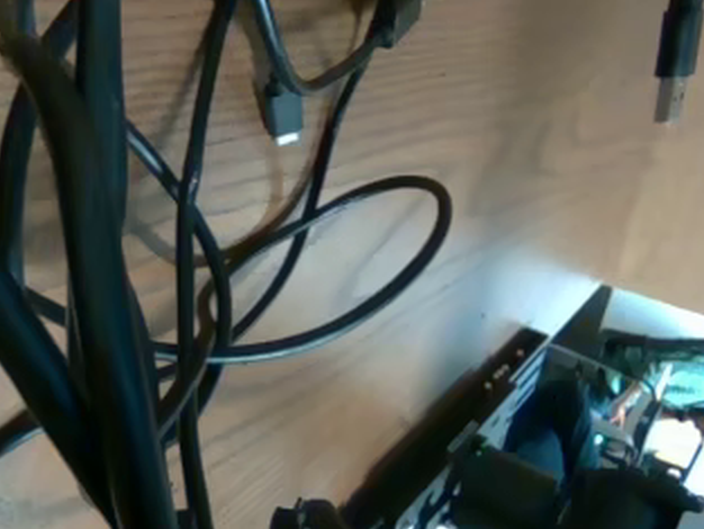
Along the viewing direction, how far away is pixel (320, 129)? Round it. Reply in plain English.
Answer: Estimated at 28cm.
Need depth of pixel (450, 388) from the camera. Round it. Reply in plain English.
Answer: It's 55cm away.
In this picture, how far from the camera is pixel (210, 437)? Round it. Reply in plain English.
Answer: 28cm from the camera.
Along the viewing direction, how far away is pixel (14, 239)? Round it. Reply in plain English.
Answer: Its depth is about 16cm.
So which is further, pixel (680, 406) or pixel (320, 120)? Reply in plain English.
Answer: Pixel (680, 406) sits farther back.
